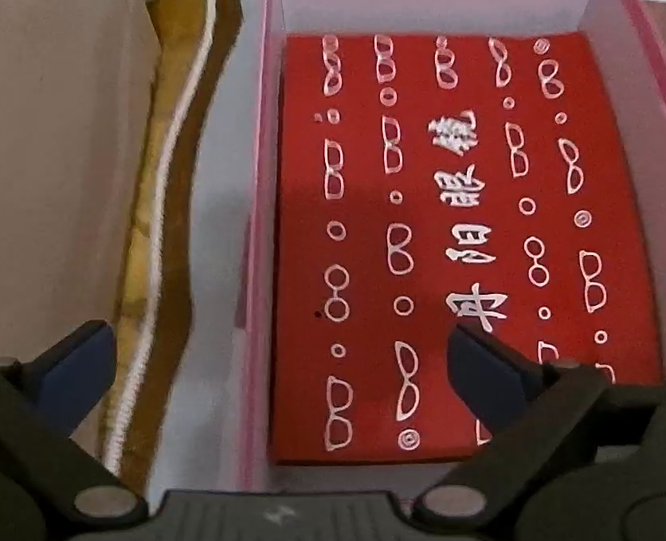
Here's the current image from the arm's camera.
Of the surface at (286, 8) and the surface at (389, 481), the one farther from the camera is the surface at (286, 8).
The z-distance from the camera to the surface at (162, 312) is 13 in.
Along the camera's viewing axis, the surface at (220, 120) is 14 in out.
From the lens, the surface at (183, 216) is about 14 in away.
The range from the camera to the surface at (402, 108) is 13 in.
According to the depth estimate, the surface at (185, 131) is 14 in from the camera.
